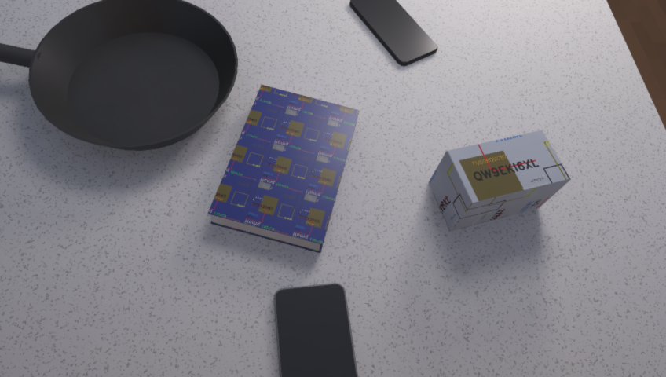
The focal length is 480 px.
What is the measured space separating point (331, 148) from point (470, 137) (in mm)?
195

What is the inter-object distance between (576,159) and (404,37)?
0.954ft

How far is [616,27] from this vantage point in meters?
0.768

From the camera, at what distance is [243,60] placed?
65.7cm

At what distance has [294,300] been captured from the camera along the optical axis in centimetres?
50.2

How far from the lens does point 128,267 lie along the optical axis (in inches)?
20.01

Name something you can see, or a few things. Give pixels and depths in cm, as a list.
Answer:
- book (286, 169): 55.3 cm
- box (496, 179): 51.9 cm
- pan (130, 72): 62.3 cm

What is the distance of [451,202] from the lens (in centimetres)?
54.7

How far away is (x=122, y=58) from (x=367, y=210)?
0.379m

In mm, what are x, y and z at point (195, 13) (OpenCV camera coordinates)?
(-182, -232, 637)

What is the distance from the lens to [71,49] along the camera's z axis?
612 mm

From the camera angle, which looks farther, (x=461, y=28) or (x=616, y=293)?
(x=461, y=28)

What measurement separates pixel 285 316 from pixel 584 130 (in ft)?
1.569

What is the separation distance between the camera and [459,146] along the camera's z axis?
2.056 feet

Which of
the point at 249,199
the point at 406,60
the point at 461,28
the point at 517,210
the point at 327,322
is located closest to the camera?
the point at 327,322

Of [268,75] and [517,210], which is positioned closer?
[517,210]

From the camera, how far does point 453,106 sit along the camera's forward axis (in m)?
0.657

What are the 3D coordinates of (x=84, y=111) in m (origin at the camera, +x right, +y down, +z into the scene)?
(-0.304, -0.094, 0.588)
